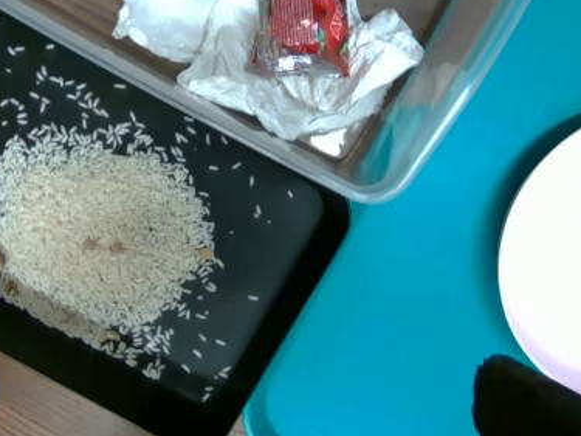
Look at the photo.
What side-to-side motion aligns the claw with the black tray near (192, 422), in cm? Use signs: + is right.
-2.8

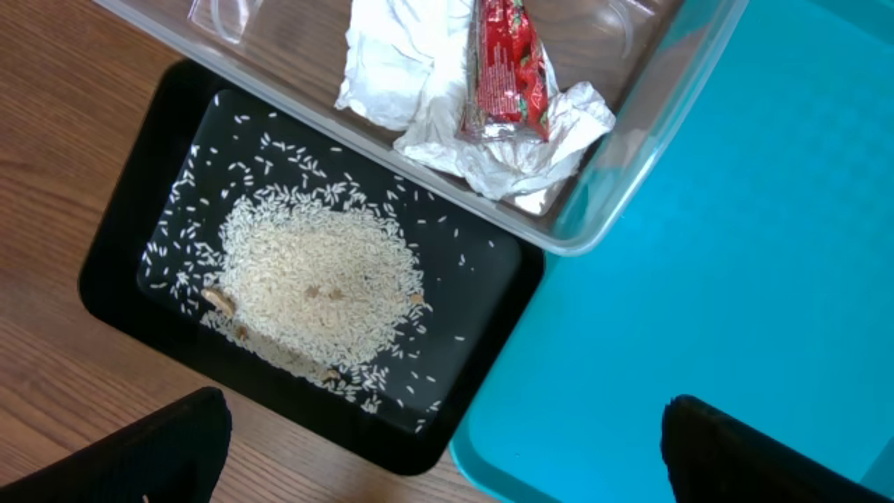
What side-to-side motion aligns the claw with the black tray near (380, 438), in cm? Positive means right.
-4.9

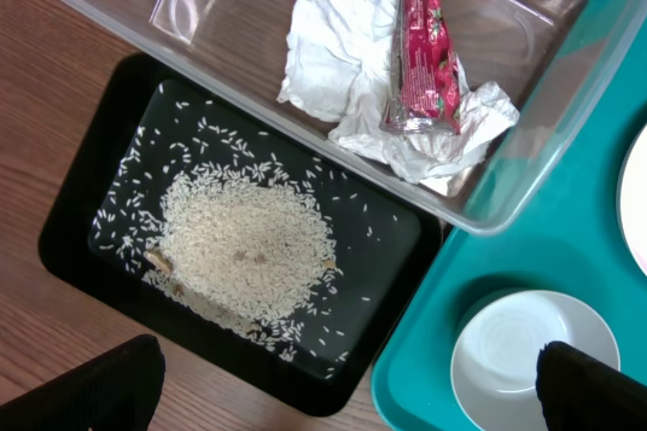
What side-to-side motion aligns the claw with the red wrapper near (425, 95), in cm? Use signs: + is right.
+4.8

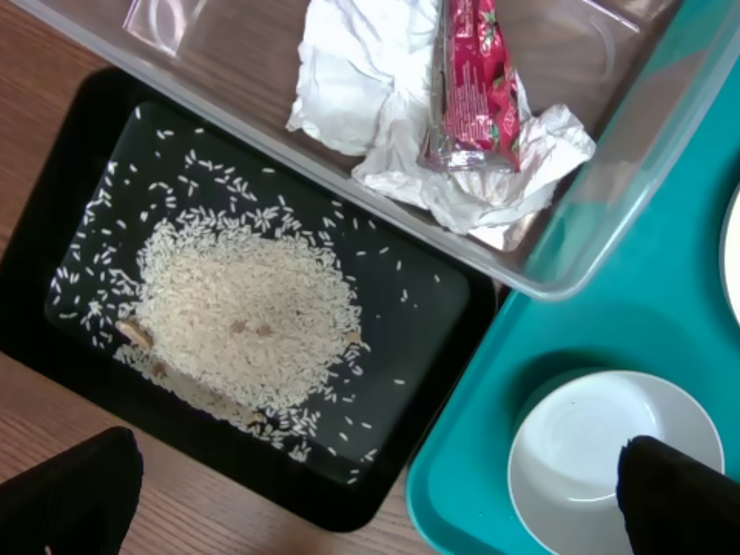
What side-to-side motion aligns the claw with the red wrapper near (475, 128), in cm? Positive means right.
+4.8

